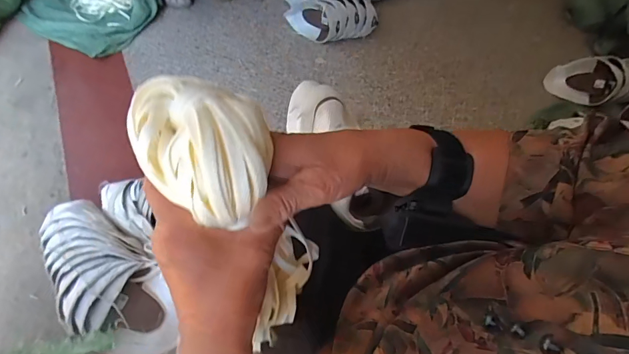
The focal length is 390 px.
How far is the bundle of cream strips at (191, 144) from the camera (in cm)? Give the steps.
Edges: (199, 78), (200, 225)
Physical size ≈ 9.4 cm
Apparent size = sqrt((200 - 199)^2 + (225 - 78)^2) = 147 px
Distance = focal length * physical size / apparent size = 390 * 9.4 / 147 = 24.9 cm
